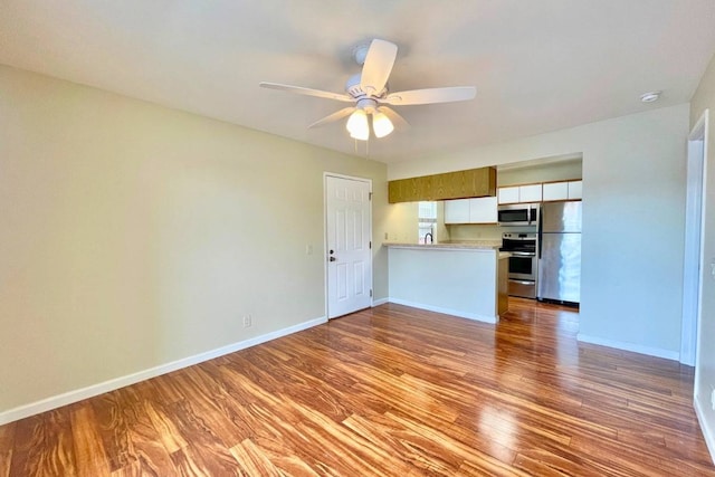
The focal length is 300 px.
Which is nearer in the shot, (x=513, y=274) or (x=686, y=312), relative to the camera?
(x=686, y=312)

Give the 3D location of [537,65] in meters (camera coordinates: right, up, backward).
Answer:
(1.22, 1.17, -2.06)

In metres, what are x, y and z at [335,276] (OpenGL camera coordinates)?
(-0.31, -0.54, -4.33)

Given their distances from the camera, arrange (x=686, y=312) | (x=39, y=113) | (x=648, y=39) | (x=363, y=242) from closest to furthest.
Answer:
(x=648, y=39)
(x=39, y=113)
(x=686, y=312)
(x=363, y=242)

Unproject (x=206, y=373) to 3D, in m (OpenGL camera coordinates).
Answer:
(-1.37, -1.23, -2.76)

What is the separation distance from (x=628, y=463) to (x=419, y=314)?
2.88 m

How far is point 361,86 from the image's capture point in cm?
179

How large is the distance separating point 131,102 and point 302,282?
2475 mm

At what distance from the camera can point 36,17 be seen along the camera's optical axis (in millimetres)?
1585

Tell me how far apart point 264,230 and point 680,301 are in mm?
4193

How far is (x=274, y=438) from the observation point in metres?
1.91

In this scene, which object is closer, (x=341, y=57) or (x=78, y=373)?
(x=341, y=57)

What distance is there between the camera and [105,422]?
206 centimetres

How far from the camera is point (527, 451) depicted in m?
1.76

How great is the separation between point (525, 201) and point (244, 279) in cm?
475

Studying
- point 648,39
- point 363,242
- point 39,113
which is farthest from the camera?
point 363,242

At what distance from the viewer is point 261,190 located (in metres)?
3.45

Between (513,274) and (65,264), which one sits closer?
(65,264)

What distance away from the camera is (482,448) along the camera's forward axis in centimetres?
180

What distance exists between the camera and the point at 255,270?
341cm

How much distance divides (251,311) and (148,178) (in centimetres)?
166

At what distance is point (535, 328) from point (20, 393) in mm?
4896

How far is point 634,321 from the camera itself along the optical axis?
309 centimetres
